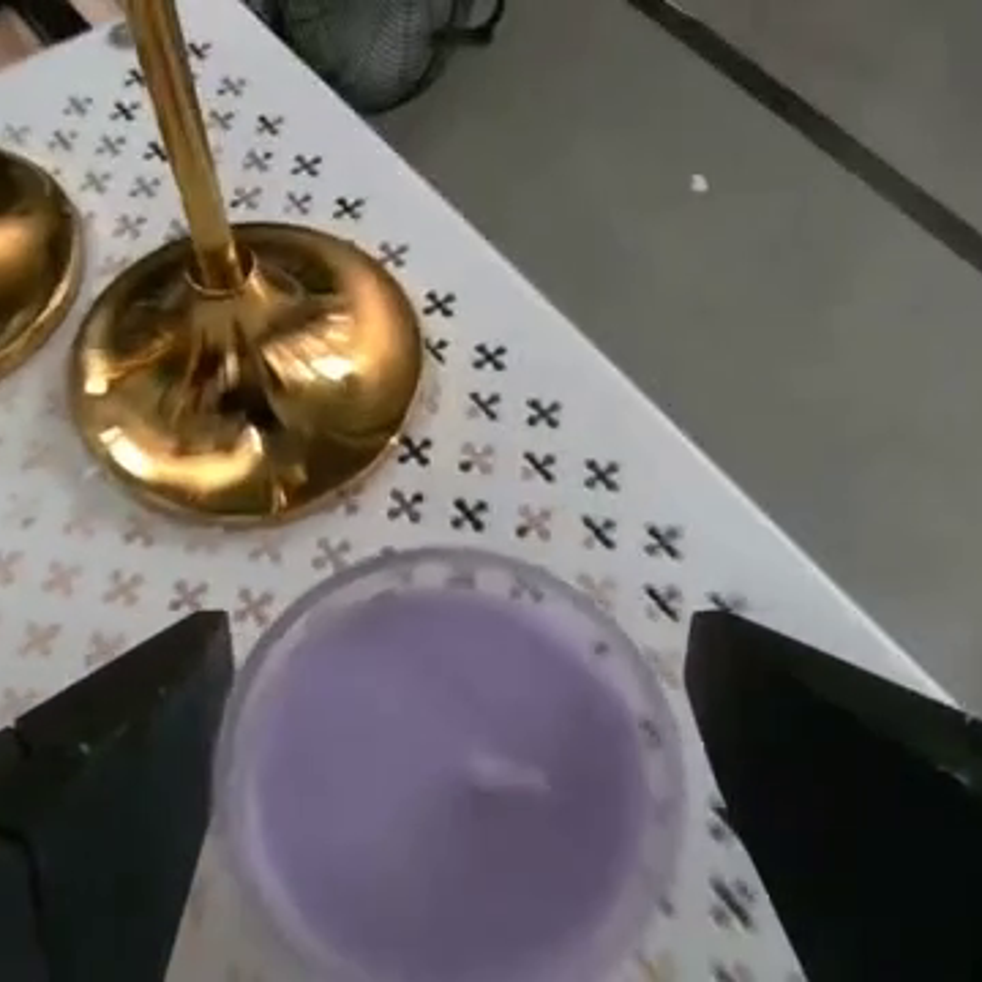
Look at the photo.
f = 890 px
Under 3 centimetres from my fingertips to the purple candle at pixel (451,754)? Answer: Yes.
